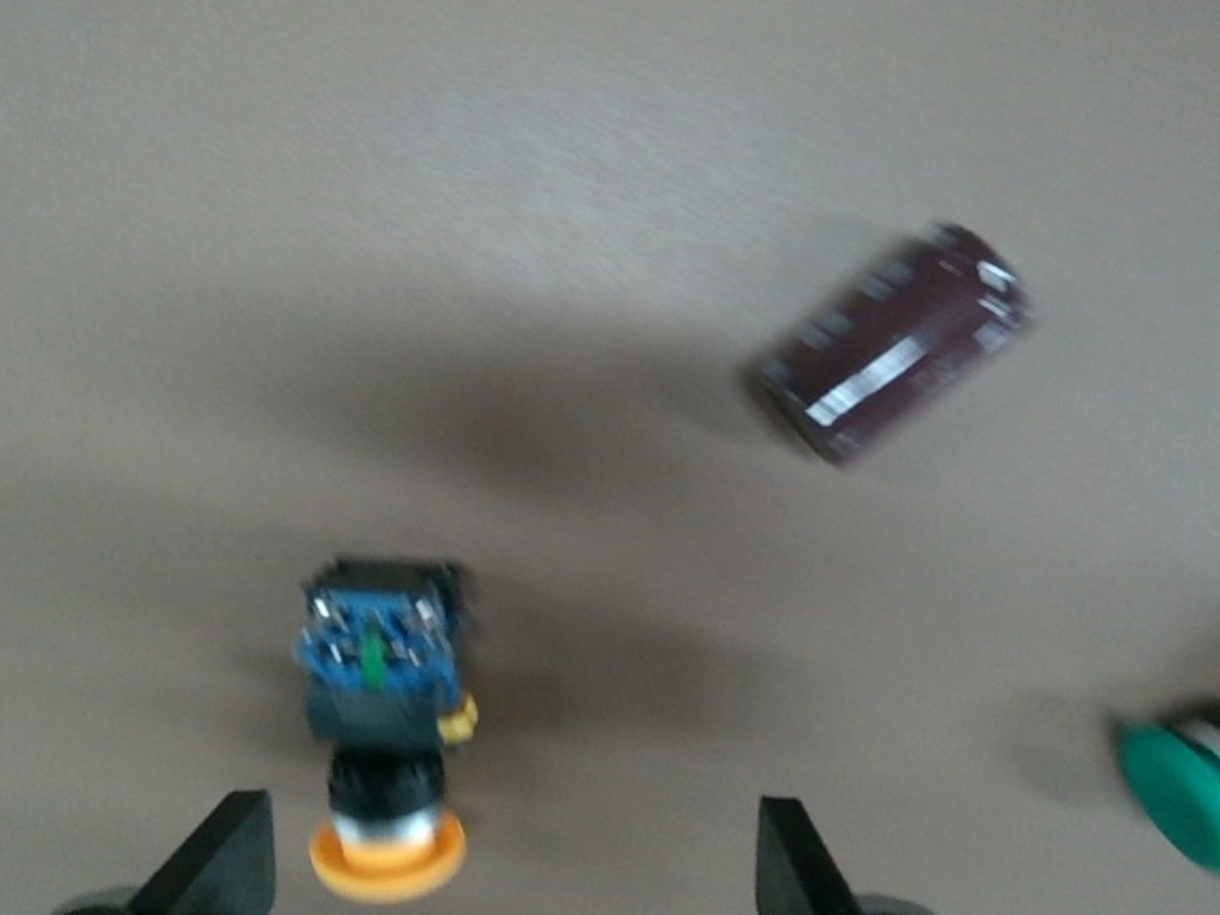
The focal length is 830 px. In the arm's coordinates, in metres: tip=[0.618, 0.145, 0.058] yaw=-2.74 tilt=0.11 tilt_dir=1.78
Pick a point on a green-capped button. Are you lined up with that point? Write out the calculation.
Green-capped button: at (1184, 796)
Going straight down, the gripper lands at: (539, 686)
Offset right in the picture ≈ 0.161 m
Offset up in the picture ≈ -0.020 m
Picture right, in the arm's axes = (cos(yaw), sin(yaw)) = (cos(-2.74), sin(-2.74)) = (-0.920, -0.391)
Picture up, in the arm's axes = (-sin(yaw), cos(yaw)) = (0.391, -0.920)
Move = offset right × picture right + offset up × picture up = 0.161 × (-0.920, -0.391) + (-0.020) × (0.391, -0.920) = (-0.156, -0.045) m
New position = tip + move = (0.618, 0.145) + (-0.156, -0.045) = (0.462, 0.100) m
Length of the move = √((-0.156)² + (-0.045)²) = 0.162 m
Lined up (within 0.02 m)? 0.162 ≥ 0.02, so no
